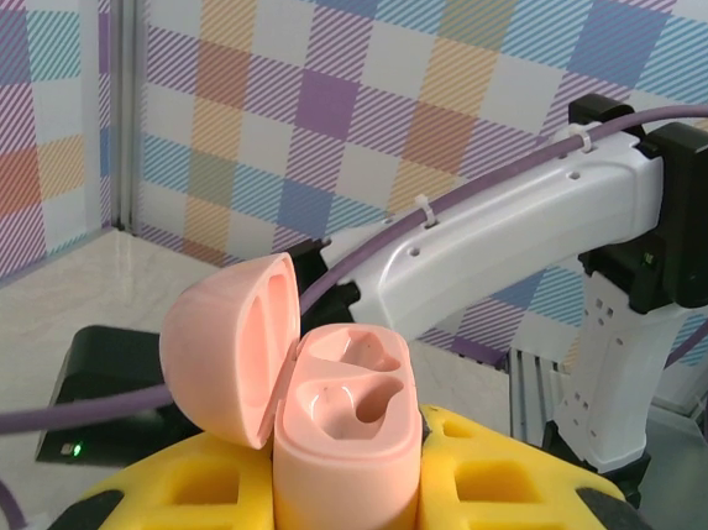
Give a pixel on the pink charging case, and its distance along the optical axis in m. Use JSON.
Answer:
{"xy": [341, 463], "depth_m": 0.058}

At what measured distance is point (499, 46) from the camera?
2.090 feet

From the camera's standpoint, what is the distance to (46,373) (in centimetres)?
54.5

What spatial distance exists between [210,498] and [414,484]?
3.0 centimetres

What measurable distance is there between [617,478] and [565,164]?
1.058 feet

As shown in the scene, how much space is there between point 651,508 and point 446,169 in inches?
20.00

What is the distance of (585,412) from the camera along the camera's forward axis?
16.38 inches

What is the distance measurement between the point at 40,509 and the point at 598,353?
19.25 inches

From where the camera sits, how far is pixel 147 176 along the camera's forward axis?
866 mm

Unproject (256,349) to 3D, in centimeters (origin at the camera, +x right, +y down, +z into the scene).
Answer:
(-1.4, 1.2, 7.1)

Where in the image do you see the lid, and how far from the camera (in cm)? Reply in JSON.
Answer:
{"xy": [230, 352], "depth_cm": 6.4}

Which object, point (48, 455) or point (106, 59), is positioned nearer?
point (48, 455)

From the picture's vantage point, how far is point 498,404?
0.684m

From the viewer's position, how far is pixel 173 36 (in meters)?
0.744

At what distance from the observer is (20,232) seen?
2.277 feet

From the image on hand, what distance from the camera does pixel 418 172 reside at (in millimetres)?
736

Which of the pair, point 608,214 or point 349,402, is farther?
point 608,214

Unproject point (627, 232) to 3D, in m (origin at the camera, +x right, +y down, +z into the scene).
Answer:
(0.150, -0.018, 0.268)

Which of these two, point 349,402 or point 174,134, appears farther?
point 174,134
